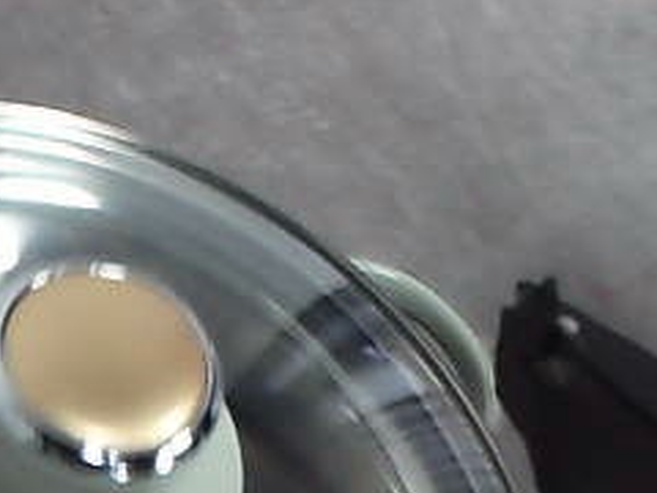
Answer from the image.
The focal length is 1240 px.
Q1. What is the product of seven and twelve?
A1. The product of seven and twelve is eighty-four.

Q2. So how far away from us is the knob at (105, 371) in this picture? Answer in a sentence.
A2. The knob at (105, 371) lies at roughly 8.8 inches from the camera.

Q3. how wide the knob at (105, 371) is? Answer in a sentence.
A3. The real width of the knob at (105, 371) is roughly 1.6 inches.

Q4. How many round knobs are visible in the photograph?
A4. One round knob

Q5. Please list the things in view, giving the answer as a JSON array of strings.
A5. ["glass lid", "round knob", "pale green pot", "black gripper part", "grey surface"]

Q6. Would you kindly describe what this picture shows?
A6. The picture shows a close view from above of a pale green pot with a transparent lid and a shiny knob, standing on a grey surface beside a black gripper part.

